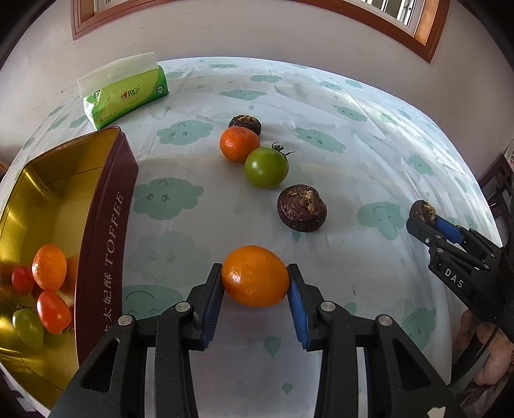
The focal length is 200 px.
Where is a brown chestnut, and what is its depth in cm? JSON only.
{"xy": [302, 208], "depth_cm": 14.1}
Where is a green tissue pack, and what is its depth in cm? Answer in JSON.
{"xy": [127, 91], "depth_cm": 19.7}
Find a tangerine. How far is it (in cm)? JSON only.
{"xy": [239, 144], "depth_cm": 16.5}
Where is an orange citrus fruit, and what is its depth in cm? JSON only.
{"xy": [255, 275], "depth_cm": 9.9}
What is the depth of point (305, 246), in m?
0.149
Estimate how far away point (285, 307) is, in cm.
12.5
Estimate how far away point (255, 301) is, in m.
0.100
